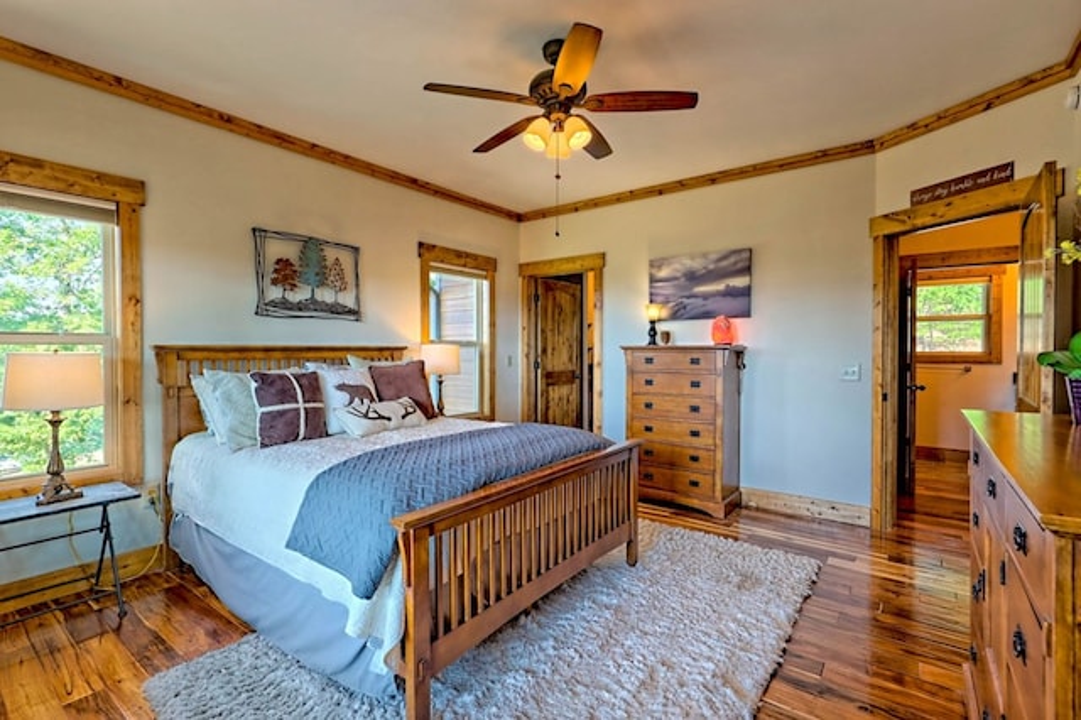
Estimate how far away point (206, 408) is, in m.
2.783
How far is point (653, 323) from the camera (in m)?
4.383
